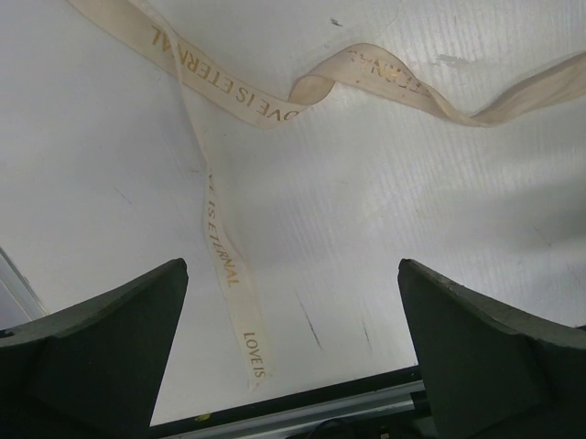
> Quick one: the spot at pixel (404, 232) or the spot at pixel (249, 424), which is farther out from the camera?
the spot at pixel (249, 424)
> Quick one: the spot at pixel (528, 256) or the spot at pixel (378, 406), which is farther out from the camera?
the spot at pixel (378, 406)
> Quick one: the spot at pixel (55, 306) or the spot at pixel (2, 78), which is farther out from the camera?
the spot at pixel (55, 306)
> Need depth of the spot at pixel (356, 285) from the camera.
10.9 inches
> Find the distance between the spot at pixel (55, 306) and the spot at pixel (356, 285).
9.8 inches
> Can you estimate how far the spot at pixel (378, 406) is from the spot at pixel (528, 256)?
7.4 inches
